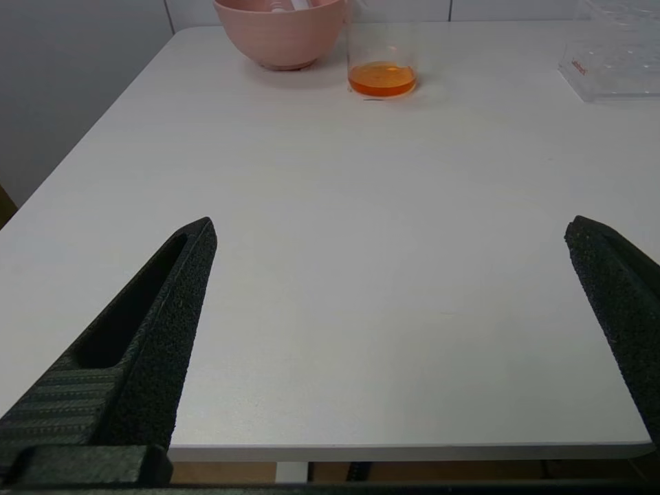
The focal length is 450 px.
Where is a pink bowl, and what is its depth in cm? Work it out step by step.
Position in the image: (282, 38)
Endpoints: (227, 35), (338, 35)
Size in pixels = 338 - 227 = 111 px
Real size ≈ 12.0 cm
Depth = focal length × real size / size in pixels = 450 × 12.0 / 111 = 48.6 cm
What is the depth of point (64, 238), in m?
0.321
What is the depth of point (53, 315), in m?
0.271
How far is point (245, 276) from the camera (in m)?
0.290
